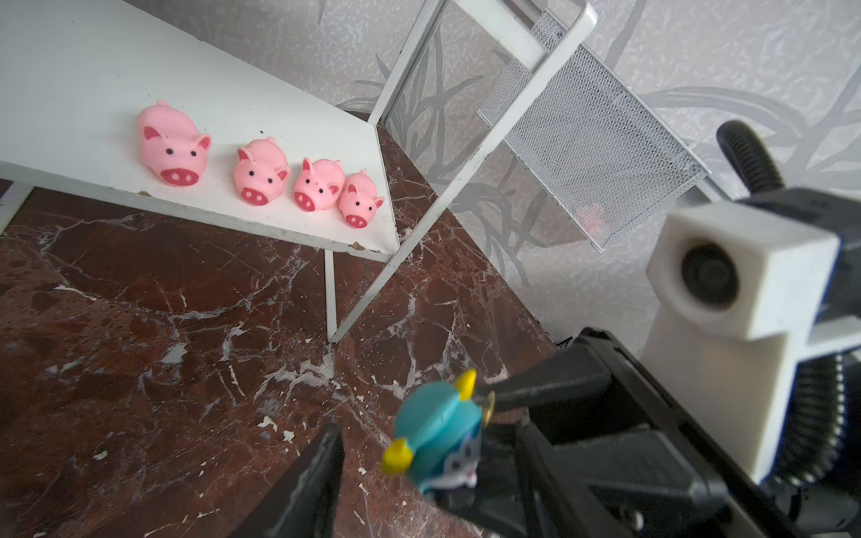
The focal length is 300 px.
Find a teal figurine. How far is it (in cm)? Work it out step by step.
Position in the image: (435, 451)
Edges: (395, 420), (480, 439)
Span in pixels = √((480 − 395)² + (439 − 420)²) = 87 px
Physical span ≈ 2.5 cm
Depth = focal length × physical span / span in pixels = 300 × 2.5 / 87 = 8.6 cm
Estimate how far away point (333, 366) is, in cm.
35.3
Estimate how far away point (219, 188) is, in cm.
20.3
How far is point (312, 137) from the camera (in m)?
0.295
